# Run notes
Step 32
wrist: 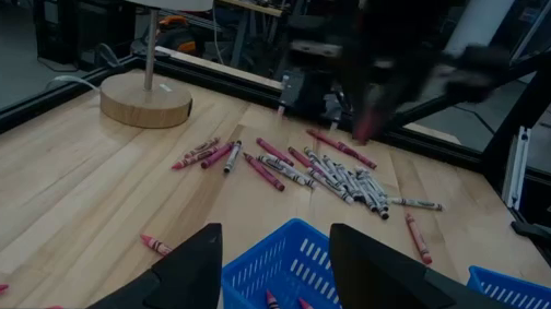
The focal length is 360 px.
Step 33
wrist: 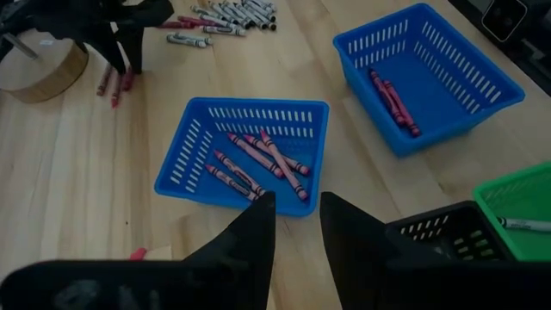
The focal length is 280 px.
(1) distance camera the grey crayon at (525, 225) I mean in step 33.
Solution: The grey crayon at (525, 225) sits about 23.3 cm away.
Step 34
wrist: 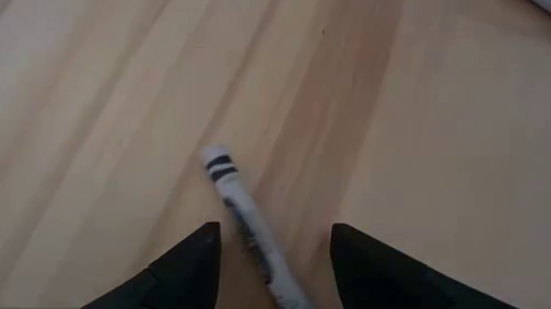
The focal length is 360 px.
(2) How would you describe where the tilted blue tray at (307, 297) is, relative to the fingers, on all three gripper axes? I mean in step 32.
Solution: 4.3 cm to the right, 15.7 cm down and 17.2 cm forward to get there.
